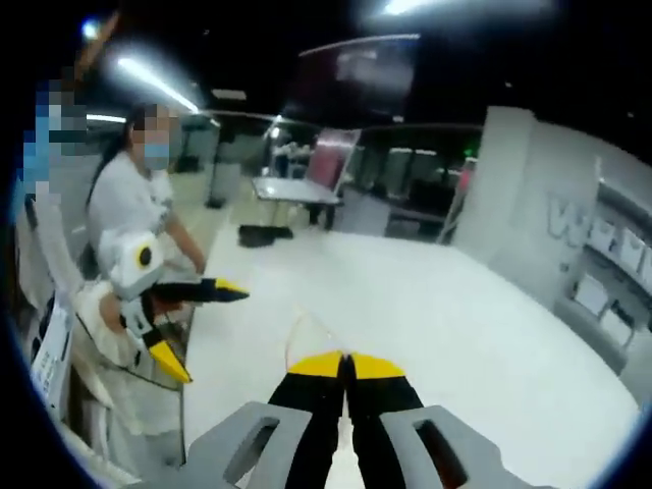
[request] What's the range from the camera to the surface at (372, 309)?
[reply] Approx. 0.321 m
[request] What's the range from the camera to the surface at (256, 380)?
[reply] Approx. 0.161 m
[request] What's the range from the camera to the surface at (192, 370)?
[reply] Approx. 0.141 m
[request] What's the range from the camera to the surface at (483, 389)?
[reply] Approx. 0.193 m
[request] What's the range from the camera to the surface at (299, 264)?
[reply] Approx. 0.394 m
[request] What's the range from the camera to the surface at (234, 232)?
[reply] Approx. 0.442 m
